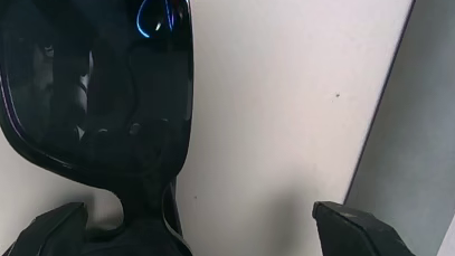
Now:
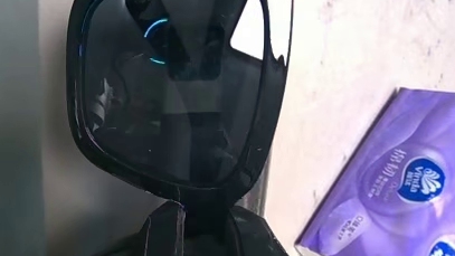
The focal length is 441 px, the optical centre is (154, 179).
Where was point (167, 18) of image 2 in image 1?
moved
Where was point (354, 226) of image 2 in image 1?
out of view
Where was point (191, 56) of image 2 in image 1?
moved
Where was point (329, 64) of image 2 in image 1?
out of view
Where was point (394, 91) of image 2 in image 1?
out of view
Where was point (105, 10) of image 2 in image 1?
moved
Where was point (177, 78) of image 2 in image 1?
moved
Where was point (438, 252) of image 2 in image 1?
out of view
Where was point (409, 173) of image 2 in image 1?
out of view
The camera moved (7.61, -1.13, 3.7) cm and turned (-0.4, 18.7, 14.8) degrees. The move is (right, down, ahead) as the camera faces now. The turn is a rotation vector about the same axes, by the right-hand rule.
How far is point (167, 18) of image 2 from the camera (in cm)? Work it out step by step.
Same point in image 1: it moved, so can't triangulate
Depth by eye ≈ 10.1 cm
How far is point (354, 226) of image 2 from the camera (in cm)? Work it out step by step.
Same point in image 1: out of view, so can't triangulate
Depth by eye ≈ 22.8 cm
